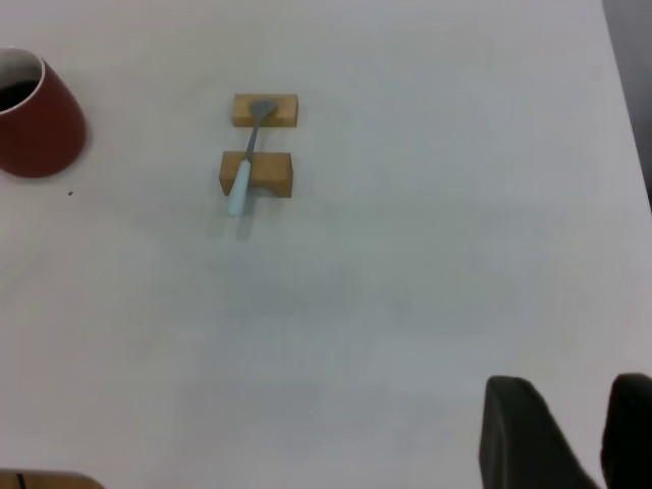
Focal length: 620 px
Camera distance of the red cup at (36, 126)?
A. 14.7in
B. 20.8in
B
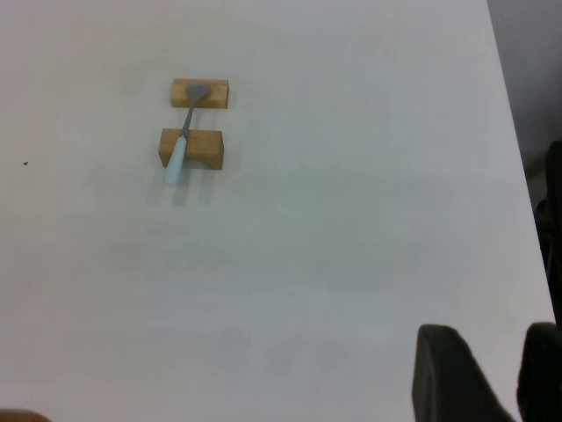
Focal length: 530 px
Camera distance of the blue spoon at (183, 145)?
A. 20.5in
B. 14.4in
A
